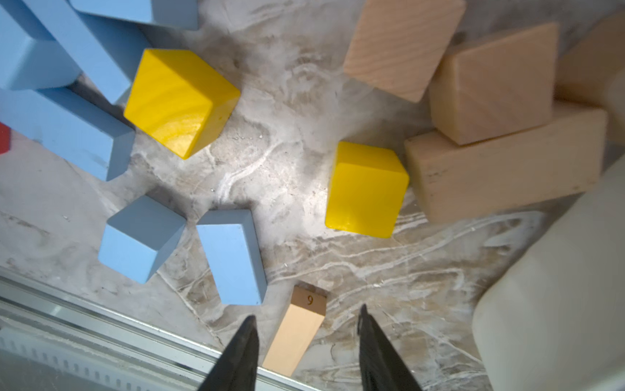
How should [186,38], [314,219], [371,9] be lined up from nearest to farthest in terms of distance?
[371,9], [186,38], [314,219]

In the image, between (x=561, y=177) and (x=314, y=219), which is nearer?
(x=561, y=177)

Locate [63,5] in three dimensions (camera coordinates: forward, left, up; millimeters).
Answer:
(84, 88, 63)

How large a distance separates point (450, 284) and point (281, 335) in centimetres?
11.7

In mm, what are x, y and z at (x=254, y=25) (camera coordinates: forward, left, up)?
(104, 26, 69)

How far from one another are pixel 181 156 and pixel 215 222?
1.82 inches

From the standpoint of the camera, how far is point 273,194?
5.55 inches

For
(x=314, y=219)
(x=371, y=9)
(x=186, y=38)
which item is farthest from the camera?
(x=314, y=219)

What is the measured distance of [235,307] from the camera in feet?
0.62

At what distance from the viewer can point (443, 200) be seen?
9.9 cm

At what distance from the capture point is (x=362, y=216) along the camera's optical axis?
0.346ft

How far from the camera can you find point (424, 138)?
10.7 cm

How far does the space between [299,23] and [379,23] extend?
0.137ft

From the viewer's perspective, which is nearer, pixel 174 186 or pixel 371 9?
pixel 371 9

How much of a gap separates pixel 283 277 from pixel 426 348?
0.389 ft

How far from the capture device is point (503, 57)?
0.08 metres

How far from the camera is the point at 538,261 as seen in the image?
120 mm

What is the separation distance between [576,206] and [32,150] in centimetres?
29.5

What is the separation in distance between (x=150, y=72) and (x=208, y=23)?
0.04 meters

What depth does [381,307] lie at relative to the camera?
171mm

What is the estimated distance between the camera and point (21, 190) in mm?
161

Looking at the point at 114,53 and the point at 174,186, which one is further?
the point at 174,186

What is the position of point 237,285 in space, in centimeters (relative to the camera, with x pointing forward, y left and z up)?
(15.6, 4.8, -5.3)
